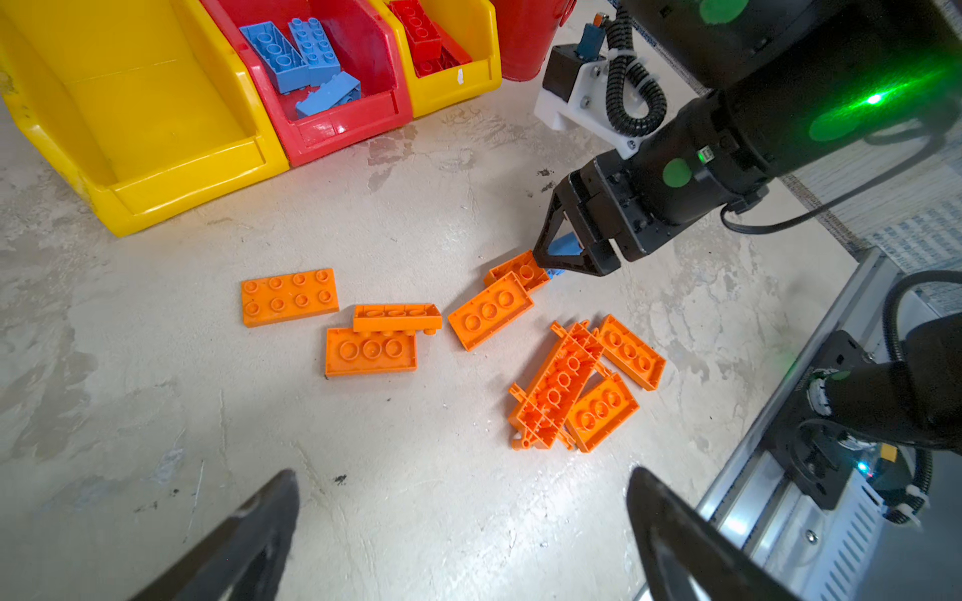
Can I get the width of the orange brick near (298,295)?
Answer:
around 0.032 m
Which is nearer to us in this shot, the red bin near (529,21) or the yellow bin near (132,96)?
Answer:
the yellow bin
